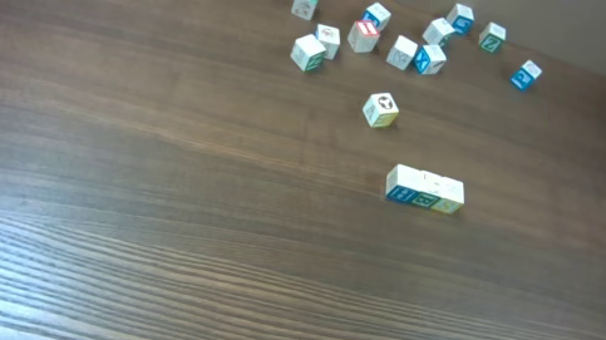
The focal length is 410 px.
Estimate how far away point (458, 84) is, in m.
0.619
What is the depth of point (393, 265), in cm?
45.6
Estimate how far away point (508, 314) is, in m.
0.473
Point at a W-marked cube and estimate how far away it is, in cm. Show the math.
Pixel: (308, 52)
Edges: (296, 41), (320, 66)
Size in pixels = √((320 − 296)² + (66 − 41)²) = 35 px
True size ≈ 4.6 cm
Distance = focal length × true size / size in pixels = 410 × 4.6 / 35 = 53.9 cm
